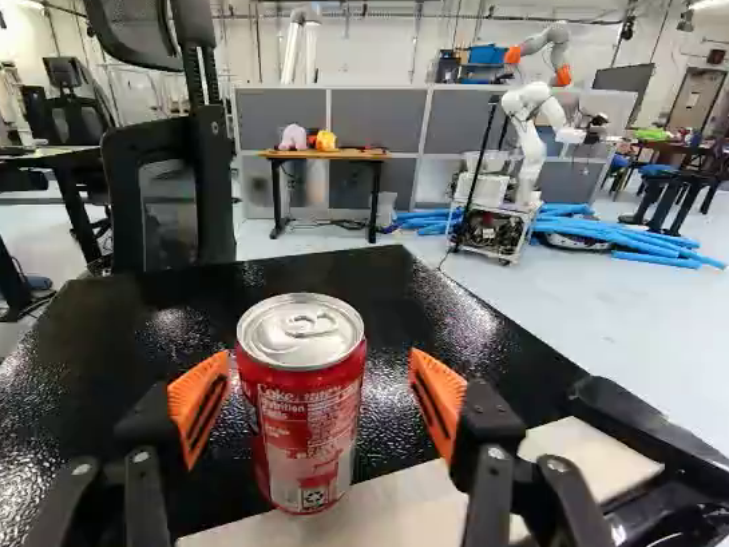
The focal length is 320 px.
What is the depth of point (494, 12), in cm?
563.2
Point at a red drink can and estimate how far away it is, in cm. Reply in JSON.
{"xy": [301, 340], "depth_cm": 13.2}
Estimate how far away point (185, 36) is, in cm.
48.1
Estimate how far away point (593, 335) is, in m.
1.72
